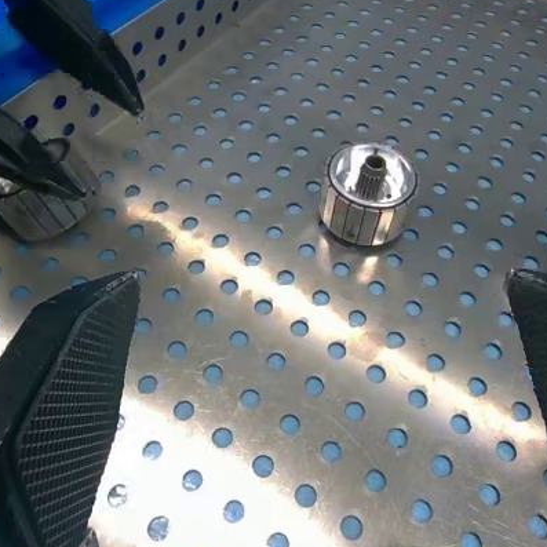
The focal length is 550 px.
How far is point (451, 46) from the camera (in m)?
0.318
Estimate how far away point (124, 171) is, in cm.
24.6
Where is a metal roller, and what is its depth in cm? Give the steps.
Pixel: (371, 182)
Endpoints: (360, 244), (376, 144)
Apparent size = sqrt((376 - 360)^2 + (244 - 144)^2) = 101 px
True size ≈ 4.2 cm
Distance from the camera = focal length * true size / apparent size = 550 * 4.2 / 101 = 22.9 cm
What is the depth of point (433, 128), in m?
0.274
